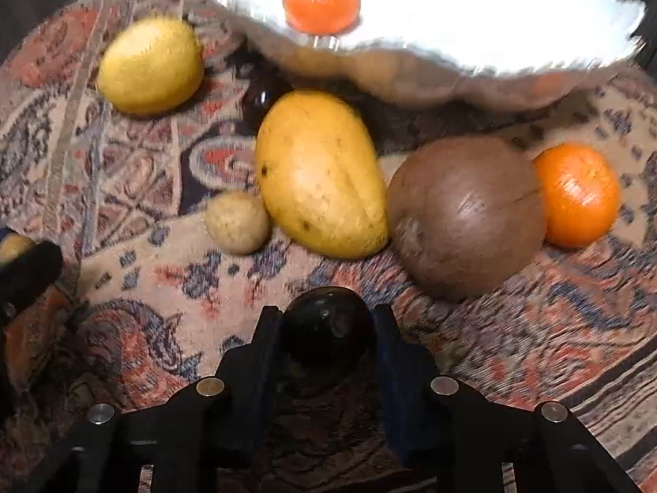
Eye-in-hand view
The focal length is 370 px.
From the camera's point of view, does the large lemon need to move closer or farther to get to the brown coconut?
closer

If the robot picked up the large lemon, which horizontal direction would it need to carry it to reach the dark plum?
right

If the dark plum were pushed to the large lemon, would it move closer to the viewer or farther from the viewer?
farther

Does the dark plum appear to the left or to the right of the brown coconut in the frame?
left

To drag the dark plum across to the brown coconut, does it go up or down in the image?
up

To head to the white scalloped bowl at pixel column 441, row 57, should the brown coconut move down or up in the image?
up

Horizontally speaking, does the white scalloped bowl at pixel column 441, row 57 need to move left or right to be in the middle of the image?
left

